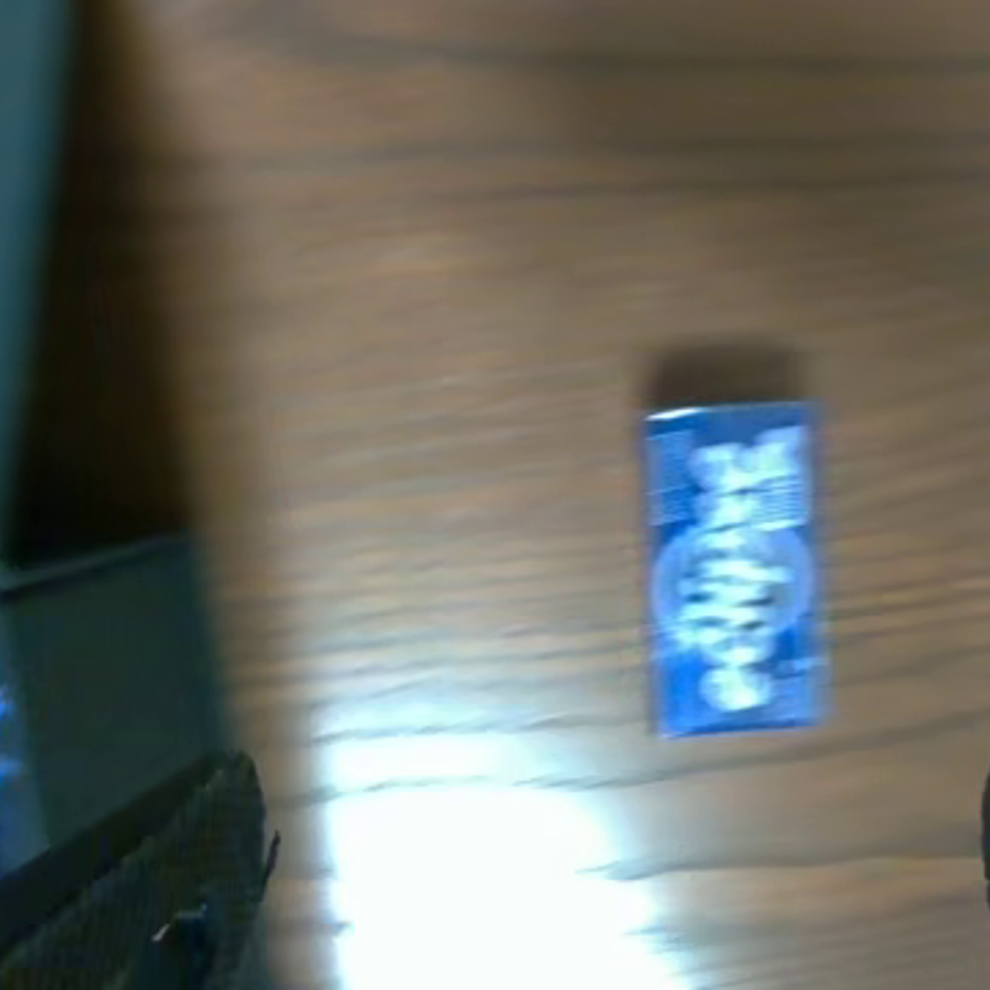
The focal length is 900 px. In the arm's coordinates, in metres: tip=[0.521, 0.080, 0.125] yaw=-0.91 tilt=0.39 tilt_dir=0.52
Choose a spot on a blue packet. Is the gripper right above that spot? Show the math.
Blue packet: at (730, 570)
Going straight down, the gripper lands at: (581, 605)
Gap right in the image ≈ 0.033 m
Gap up in the image ≈ 0.012 m
Image right, in the arm's axes = (cos(yaw), sin(yaw)) = (cos(-0.91), sin(-0.91)) = (0.614, -0.790)
Image up, in the arm's axes = (-sin(yaw), cos(yaw)) = (0.790, 0.614)
Move = gap right × image right + gap up × image up = 0.033 × (0.614, -0.790) + 0.012 × (0.790, 0.614) = (0.030, -0.019) m
New position = tip + move = (0.521, 0.080) + (0.030, -0.019) = (0.551, 0.061) m
Distance to move = √(0.030² + (-0.019)²) = 0.036 m
Lined up (within 0.02 m)? 0.036 ≥ 0.02, so no
